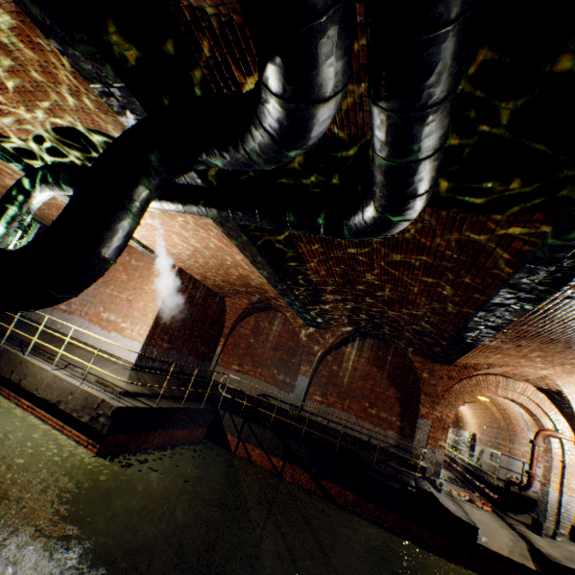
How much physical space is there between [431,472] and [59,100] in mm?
14451

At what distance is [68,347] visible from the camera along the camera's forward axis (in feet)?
36.4

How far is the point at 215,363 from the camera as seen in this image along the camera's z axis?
1498cm

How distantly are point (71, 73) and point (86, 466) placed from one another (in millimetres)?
7941

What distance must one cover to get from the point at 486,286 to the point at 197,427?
10.1 metres

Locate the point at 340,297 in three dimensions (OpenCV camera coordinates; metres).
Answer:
(1.58, 0.30, 9.20)

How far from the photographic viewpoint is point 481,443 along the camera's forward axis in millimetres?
19942

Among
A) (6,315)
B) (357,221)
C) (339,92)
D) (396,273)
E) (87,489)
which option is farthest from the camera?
(6,315)

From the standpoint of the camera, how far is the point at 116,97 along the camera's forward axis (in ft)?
11.6

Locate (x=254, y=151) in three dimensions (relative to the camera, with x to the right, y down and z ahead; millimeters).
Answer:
(-275, -1146, 2621)

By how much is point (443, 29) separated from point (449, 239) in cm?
324

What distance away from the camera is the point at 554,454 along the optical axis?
1037cm

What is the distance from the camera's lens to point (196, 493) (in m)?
11.0

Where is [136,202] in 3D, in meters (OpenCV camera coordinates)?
(-1.48, -0.83, 3.03)

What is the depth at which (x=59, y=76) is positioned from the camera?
13.6ft

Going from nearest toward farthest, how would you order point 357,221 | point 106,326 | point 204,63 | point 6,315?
point 204,63, point 357,221, point 106,326, point 6,315

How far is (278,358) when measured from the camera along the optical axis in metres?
14.3

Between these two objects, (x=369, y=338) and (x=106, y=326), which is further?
(x=369, y=338)

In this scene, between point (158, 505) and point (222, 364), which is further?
point (222, 364)

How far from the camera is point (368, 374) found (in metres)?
13.0

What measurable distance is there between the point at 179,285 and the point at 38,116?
22.9 ft

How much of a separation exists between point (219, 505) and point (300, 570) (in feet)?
10.9

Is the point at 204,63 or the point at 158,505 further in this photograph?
the point at 158,505
